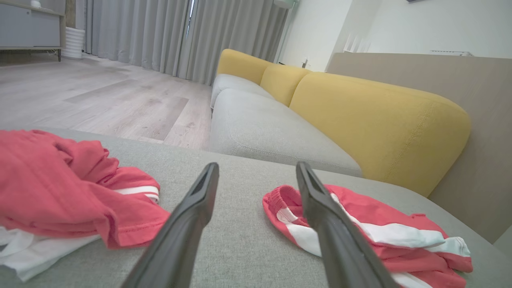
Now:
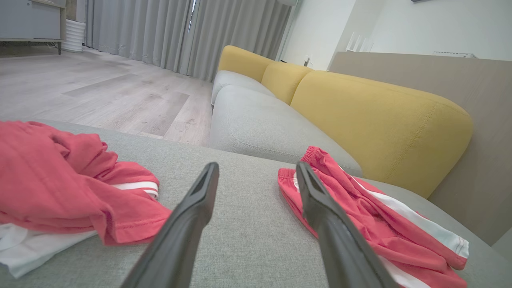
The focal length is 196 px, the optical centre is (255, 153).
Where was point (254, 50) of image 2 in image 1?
[252, 53]
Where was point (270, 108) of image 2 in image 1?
[269, 110]
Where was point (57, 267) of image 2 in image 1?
[62, 270]
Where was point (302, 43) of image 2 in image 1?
[300, 45]
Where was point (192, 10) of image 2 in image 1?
[190, 15]
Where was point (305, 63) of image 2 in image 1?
[303, 65]
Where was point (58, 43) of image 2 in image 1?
[58, 50]
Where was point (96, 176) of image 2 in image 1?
[98, 181]
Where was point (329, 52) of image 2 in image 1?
[326, 53]
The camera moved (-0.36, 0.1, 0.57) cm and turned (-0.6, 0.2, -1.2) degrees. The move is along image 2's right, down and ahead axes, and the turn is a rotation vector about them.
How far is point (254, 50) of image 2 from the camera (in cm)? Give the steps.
In image 1: (252, 53)
Lens distortion: small
Without the rotation = (252, 53) rotated by (0.6, -0.2, 1.2) degrees = (253, 50)
Shift in x = 253 - 254 = -1 px, too small to triangulate
Depth ≈ 329.6 cm
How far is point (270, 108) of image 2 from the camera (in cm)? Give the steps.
In image 1: (269, 110)
Lens distortion: small
Without the rotation = (269, 110) rotated by (0.6, -0.2, 1.2) degrees = (269, 108)
Shift in x = 269 - 270 = -1 px, too small to triangulate
Depth ≈ 103.2 cm
